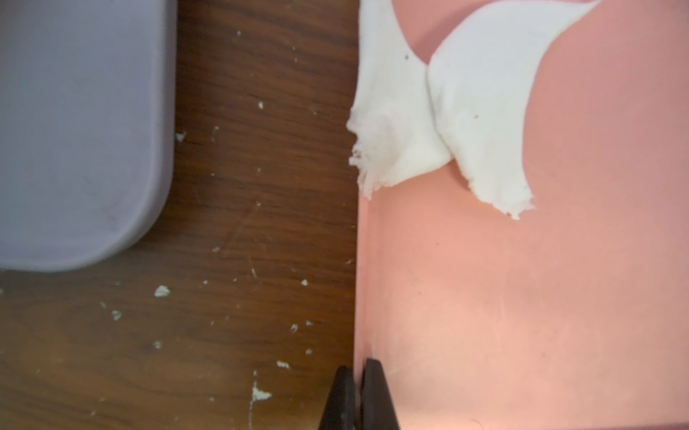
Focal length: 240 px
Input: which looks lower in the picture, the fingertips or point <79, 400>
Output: Point <79, 400> is lower in the picture.
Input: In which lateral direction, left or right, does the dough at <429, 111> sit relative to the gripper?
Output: The answer is right.
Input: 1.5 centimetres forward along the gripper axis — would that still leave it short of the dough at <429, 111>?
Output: Yes
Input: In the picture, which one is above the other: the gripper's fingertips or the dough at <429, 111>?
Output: In the picture, the dough at <429, 111> is above the gripper's fingertips.
